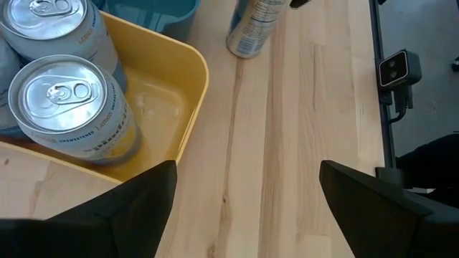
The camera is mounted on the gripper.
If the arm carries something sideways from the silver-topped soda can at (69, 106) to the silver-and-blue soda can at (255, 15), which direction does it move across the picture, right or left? right
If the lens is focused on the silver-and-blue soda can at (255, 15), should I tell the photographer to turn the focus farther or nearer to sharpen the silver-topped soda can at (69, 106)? nearer
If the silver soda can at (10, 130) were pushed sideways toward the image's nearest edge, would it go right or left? left
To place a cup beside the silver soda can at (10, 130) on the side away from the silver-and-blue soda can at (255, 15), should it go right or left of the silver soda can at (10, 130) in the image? left
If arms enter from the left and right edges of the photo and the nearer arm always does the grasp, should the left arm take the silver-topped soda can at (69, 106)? yes
